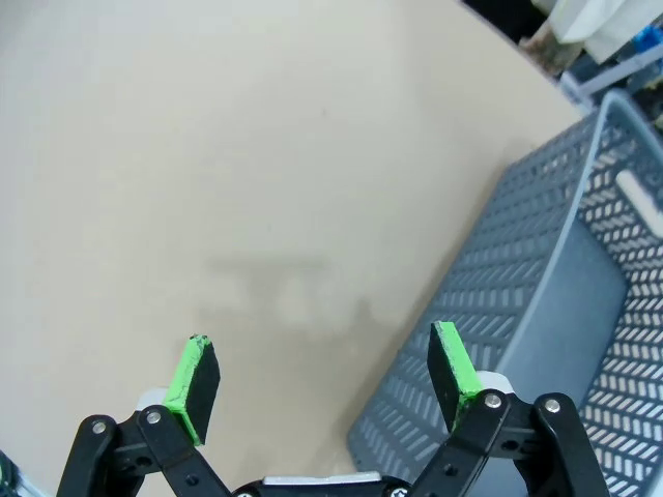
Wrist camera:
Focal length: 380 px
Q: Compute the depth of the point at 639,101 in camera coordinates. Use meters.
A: 1.213m
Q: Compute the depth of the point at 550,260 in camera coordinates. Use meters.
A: 0.160m
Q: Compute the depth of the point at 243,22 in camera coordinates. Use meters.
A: 0.266m
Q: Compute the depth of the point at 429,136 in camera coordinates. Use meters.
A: 0.289m
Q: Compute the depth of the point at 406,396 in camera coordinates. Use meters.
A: 0.214m
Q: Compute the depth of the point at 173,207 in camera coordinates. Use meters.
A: 0.248m
